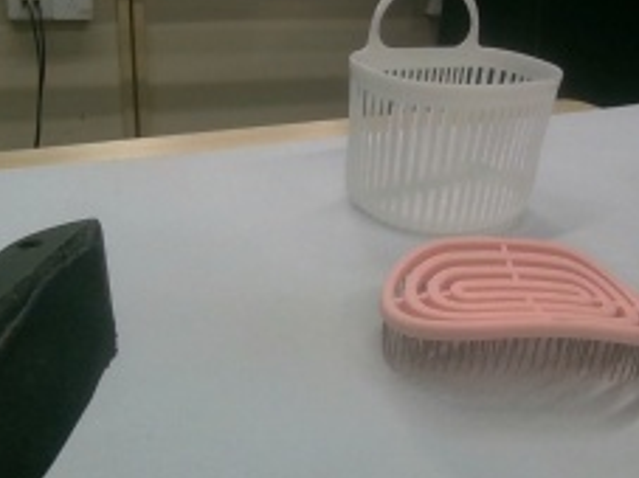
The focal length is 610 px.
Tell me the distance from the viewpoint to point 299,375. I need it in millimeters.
The camera is 250 mm from point 299,375.

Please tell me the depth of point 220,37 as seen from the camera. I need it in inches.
60.4 in.

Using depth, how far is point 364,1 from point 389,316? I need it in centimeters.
~159.6 cm

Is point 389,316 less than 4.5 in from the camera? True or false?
False

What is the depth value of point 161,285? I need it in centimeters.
29.9 cm.

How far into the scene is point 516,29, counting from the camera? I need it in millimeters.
Its depth is about 1503 mm.

